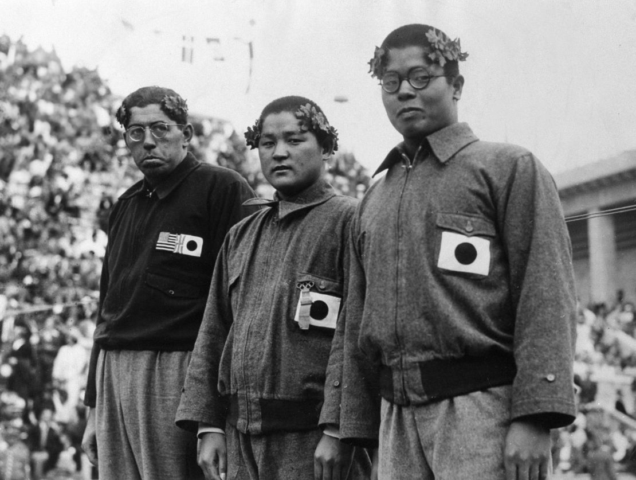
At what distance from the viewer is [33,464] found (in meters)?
7.02

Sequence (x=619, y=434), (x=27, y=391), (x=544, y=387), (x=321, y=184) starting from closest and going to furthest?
1. (x=544, y=387)
2. (x=321, y=184)
3. (x=619, y=434)
4. (x=27, y=391)

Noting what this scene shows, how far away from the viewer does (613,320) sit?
6.00m

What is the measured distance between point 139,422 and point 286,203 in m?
0.92

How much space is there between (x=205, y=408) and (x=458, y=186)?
1.09 metres

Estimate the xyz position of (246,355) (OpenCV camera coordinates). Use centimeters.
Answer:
(-20, 33, 244)

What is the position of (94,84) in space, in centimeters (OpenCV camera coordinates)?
(-220, -154, 842)

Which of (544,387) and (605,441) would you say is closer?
(544,387)

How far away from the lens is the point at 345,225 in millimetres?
2549

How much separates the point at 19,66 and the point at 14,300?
2.46 metres

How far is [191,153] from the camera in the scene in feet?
10.7

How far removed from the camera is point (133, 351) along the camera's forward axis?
2947 millimetres

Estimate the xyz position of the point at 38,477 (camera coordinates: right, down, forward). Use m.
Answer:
(-2.29, 1.94, 6.97)

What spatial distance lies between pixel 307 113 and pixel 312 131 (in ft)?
0.18

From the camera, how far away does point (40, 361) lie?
23.8ft

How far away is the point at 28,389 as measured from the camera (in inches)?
282

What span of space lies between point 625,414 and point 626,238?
3.92 feet

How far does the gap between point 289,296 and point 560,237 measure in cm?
86

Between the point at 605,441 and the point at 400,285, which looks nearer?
the point at 400,285

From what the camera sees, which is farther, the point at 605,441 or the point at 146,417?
the point at 605,441

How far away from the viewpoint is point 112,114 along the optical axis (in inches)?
331

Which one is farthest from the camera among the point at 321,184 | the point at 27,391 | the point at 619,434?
the point at 27,391

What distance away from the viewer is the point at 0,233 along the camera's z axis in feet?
25.0
